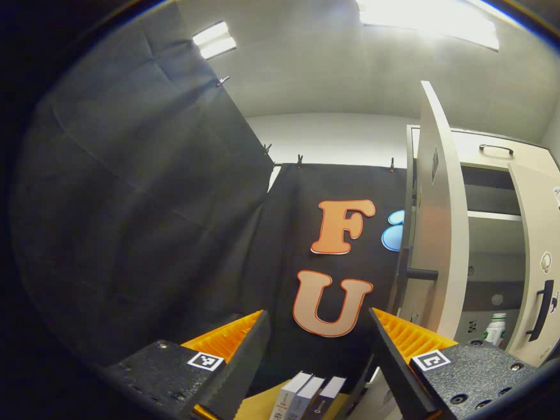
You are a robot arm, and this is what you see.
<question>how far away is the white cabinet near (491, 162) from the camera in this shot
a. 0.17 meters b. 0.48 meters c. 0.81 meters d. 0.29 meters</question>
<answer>d</answer>
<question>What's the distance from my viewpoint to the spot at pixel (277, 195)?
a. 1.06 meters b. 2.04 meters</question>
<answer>a</answer>
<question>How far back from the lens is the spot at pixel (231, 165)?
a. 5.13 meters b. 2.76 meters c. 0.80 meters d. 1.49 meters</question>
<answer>c</answer>
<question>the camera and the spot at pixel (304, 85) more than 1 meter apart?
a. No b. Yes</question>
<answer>b</answer>
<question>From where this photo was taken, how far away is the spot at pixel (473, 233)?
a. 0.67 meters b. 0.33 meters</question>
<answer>b</answer>
